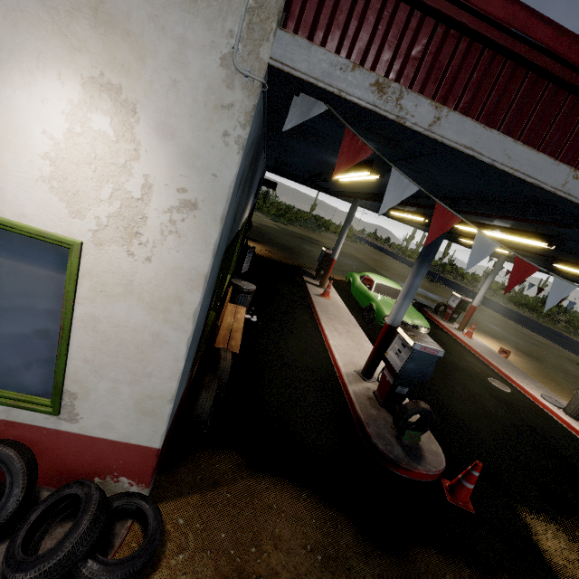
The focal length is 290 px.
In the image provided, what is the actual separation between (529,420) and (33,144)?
1115 centimetres

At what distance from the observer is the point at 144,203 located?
6.54 feet

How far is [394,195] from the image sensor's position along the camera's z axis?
8.08 feet

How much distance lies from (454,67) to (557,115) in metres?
0.85

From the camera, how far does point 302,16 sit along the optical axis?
174cm

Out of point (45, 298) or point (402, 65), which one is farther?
point (45, 298)

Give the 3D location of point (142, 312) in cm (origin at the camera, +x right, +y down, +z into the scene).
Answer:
(-115, 18, 226)

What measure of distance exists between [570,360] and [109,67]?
75.7 feet

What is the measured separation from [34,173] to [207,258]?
1.20m

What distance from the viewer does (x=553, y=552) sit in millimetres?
4188

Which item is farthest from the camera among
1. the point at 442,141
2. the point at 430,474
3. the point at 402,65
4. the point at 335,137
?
the point at 430,474

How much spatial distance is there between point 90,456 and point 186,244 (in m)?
2.25

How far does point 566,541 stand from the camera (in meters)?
4.50

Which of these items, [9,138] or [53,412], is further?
[53,412]

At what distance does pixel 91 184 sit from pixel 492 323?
2337cm

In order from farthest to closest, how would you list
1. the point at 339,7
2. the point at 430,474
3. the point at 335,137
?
the point at 430,474 > the point at 335,137 > the point at 339,7

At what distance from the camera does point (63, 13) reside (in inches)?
64.2

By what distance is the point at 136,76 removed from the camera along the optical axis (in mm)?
1752

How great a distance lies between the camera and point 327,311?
984 centimetres

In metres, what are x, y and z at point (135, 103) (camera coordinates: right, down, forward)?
(-0.96, -1.15, 1.80)

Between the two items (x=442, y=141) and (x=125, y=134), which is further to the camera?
(x=442, y=141)

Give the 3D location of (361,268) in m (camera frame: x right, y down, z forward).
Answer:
(5.83, -1.72, 23.48)

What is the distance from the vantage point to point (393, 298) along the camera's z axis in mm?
11406
